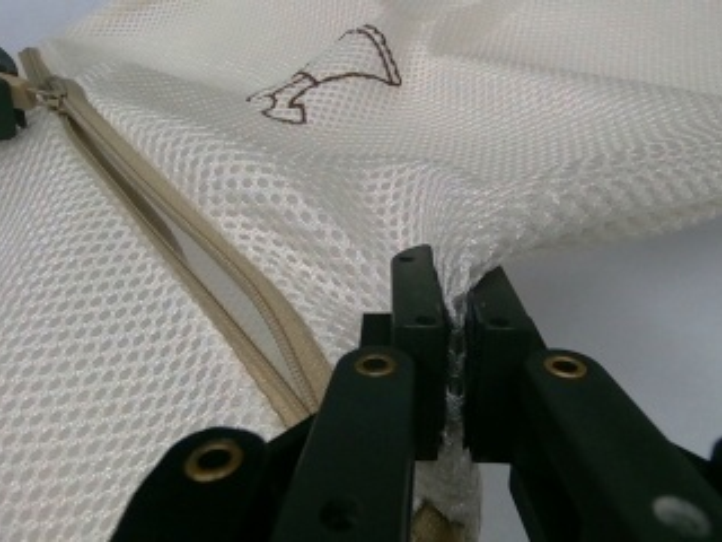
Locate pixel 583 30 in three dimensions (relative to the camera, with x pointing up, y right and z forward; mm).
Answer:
(133, 123, 260)

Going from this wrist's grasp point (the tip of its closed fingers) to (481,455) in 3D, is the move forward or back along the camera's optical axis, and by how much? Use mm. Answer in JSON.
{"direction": "back", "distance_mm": 32}

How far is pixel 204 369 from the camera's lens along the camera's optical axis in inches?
4.85

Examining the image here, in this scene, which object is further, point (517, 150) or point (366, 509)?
point (517, 150)

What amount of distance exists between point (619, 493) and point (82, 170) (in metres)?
0.187

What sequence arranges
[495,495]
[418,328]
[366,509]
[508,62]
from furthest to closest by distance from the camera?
1. [508,62]
2. [495,495]
3. [418,328]
4. [366,509]

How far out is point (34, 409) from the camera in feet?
0.425

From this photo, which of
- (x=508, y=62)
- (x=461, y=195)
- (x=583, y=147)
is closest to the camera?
(x=461, y=195)

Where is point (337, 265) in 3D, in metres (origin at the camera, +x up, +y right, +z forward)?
(0.001, -0.006, 0.124)

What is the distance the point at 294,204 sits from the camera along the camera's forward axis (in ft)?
0.434

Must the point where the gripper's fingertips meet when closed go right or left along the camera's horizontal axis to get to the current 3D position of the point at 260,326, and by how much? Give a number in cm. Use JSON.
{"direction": "left", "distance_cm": 4.2}

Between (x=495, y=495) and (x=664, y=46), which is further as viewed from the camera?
(x=664, y=46)

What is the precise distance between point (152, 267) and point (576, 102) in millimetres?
174

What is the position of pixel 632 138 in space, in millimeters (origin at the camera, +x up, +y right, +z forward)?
(49, 101, 174)

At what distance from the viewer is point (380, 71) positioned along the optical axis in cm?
25.2

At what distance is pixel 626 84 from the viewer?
0.192m

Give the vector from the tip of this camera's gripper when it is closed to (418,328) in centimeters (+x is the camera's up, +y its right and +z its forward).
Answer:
(-0.3, -0.8, -3.3)

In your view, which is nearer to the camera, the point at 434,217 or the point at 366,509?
the point at 366,509

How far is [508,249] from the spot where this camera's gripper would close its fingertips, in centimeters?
2.1

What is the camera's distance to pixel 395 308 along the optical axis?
83 millimetres

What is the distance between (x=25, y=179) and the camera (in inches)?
7.21

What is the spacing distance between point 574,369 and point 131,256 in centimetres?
13.0

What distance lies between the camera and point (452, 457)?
84mm

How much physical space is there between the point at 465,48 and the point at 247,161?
0.174 metres

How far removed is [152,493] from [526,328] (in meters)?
0.055

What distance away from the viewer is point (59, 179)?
17.8 centimetres

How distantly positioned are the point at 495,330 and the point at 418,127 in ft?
0.582
